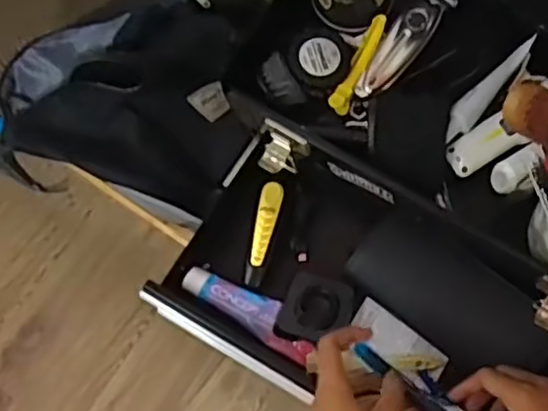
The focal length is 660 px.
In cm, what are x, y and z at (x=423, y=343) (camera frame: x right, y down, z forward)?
(15.7, 14.5, 67.0)

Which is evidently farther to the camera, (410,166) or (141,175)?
(141,175)

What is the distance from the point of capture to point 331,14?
685mm

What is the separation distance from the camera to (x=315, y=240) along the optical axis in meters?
0.72

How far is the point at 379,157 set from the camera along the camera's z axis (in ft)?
2.04

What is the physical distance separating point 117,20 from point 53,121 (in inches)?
7.27

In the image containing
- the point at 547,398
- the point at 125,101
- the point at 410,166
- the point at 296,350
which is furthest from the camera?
the point at 125,101

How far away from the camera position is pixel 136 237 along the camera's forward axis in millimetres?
1645

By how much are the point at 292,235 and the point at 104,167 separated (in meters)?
0.46

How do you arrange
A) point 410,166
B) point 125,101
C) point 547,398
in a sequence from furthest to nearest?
point 125,101 → point 410,166 → point 547,398

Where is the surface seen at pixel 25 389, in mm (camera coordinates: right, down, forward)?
(-552, 424, 1646)

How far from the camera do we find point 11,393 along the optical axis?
5.407ft

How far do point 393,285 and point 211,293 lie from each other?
0.19 meters

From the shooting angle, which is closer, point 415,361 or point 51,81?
point 415,361

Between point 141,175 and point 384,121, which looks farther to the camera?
point 141,175

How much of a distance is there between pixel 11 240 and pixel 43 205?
10.7cm

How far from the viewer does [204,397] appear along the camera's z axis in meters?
1.56

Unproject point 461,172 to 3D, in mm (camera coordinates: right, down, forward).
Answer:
(181, -32, 613)

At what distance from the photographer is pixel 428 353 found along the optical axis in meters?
0.66

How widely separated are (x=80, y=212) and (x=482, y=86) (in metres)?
1.24

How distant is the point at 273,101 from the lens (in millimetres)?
648

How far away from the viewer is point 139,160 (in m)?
1.08

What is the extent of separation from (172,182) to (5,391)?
2.775 ft
